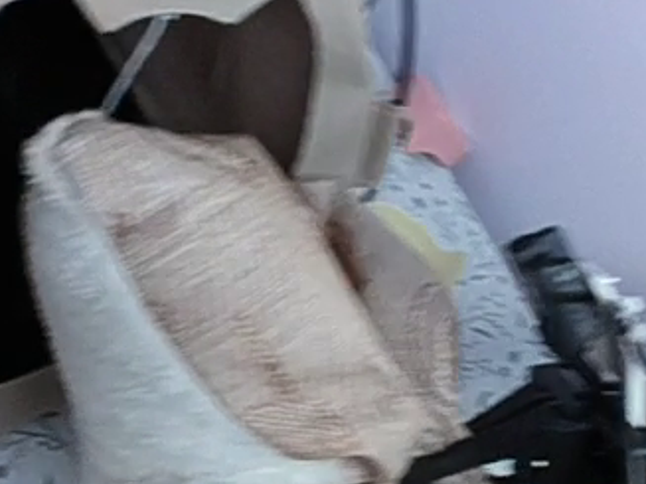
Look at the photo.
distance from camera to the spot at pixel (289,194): 25 cm
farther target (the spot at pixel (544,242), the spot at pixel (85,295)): the spot at pixel (544,242)
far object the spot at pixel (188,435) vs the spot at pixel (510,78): the spot at pixel (510,78)
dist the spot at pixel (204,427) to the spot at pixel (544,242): 15 cm
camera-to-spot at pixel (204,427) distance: 23 cm
